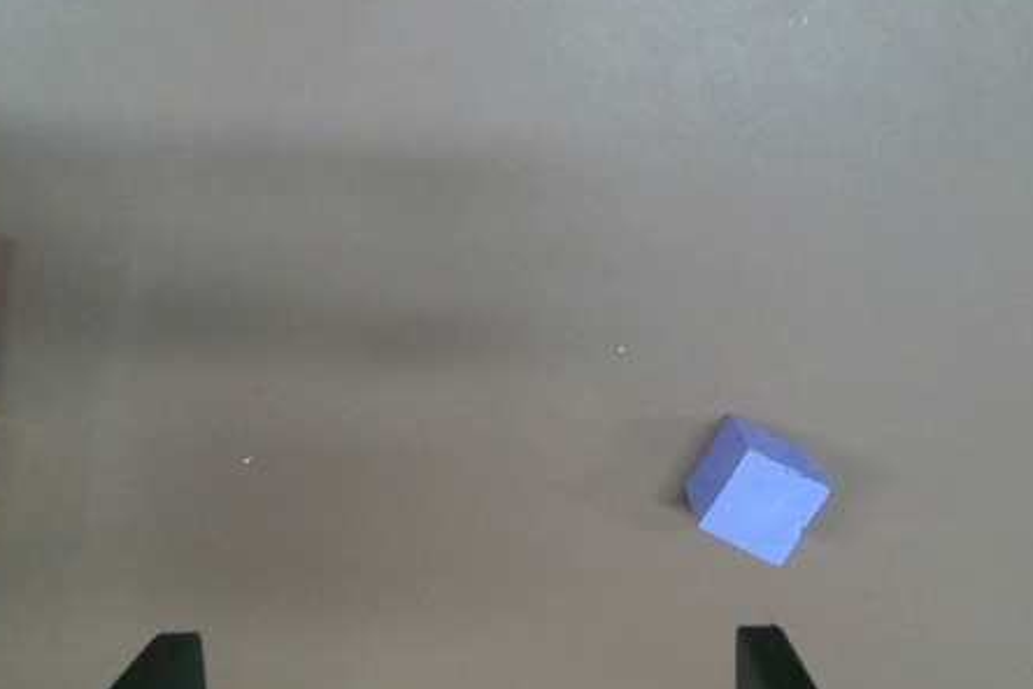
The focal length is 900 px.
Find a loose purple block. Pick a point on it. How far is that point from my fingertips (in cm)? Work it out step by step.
Where the fingertips would meet: pixel (474, 639), depth ≈ 16.4 cm
Loose purple block: pixel (757, 492), depth ≈ 53.6 cm
Ahead = object depth − fingertip depth = 53.6 − 16.4 = 37.2 cm
Right of the fingertips ≈ 14.4 cm
Down from the fingertips ≈ 4.8 cm
Distance = √(ahead² + right² + down²) = √(37.2² + 14.4² + 4.8²) = 40.2 cm
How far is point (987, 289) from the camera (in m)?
0.557
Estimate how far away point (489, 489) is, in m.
0.601
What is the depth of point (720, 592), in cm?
61.6
